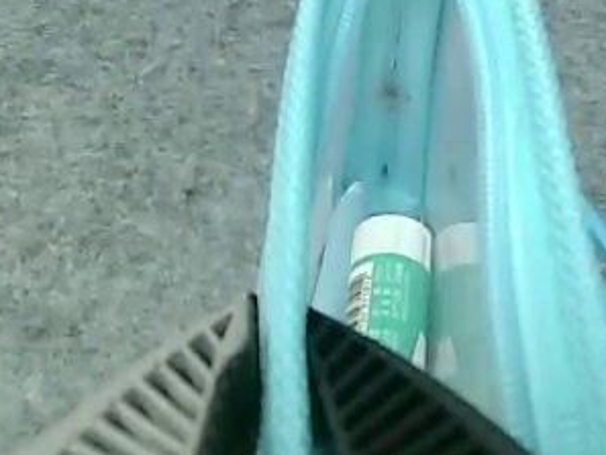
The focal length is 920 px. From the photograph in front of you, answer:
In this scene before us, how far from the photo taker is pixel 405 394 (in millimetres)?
113

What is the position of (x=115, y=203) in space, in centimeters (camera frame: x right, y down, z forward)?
(-7.8, -1.0, 38.9)

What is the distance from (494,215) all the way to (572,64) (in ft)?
1.034

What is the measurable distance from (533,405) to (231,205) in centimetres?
27.5

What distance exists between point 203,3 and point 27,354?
0.642 ft

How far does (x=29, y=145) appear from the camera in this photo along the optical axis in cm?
40.4

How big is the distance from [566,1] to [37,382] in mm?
307

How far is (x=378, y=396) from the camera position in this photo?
11.4 centimetres

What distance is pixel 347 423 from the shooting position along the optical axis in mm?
110

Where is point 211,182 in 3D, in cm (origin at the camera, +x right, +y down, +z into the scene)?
(-3.9, -1.9, 39.6)

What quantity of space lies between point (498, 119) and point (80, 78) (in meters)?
0.314

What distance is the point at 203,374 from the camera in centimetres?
11.5

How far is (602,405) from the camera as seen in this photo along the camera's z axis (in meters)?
0.119

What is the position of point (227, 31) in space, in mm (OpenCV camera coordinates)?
(-36, -95, 445)

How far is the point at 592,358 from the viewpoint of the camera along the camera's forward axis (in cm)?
12.3

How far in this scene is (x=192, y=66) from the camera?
1.418 feet

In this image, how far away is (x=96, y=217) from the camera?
38.5cm
